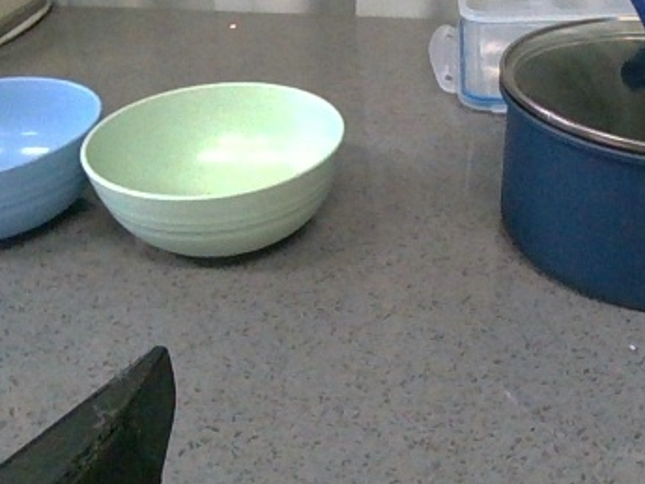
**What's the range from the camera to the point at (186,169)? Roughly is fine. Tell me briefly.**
Approximately 448 millimeters.

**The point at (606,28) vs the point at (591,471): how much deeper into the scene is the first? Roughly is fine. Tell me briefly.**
Around 131 millimeters, I think.

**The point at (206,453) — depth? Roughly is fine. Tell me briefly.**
291 millimeters.

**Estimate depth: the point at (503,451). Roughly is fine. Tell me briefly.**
The point at (503,451) sits about 279 millimeters away.

